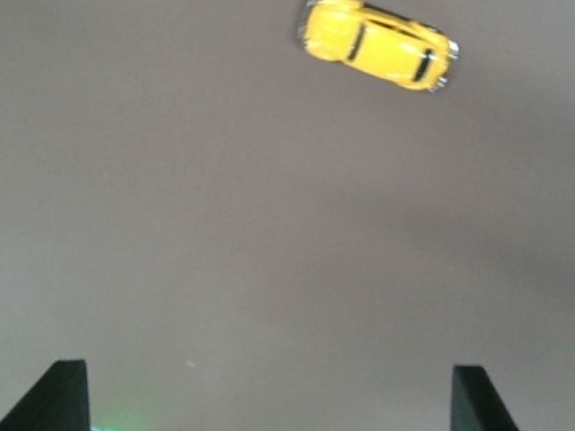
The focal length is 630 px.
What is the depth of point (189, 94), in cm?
48.9
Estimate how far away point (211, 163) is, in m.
0.511
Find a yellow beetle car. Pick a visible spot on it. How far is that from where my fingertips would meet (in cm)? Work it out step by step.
Where the fingertips would meet: at (275, 378), depth ≈ 16.4 cm
Yellow beetle car: at (403, 52), depth ≈ 43.1 cm
Ahead = object depth - fingertip depth = 43.1 - 16.4 = 26.7 cm
Right of the fingertips ≈ 7.1 cm
Down from the fingertips ≈ -12.9 cm
Total distance = sqrt(ahead^2 + right^2 + down^2) = sqrt(26.7^2 + 7.1^2 + (-12.9)^2) = 30.5 cm
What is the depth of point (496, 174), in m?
0.498
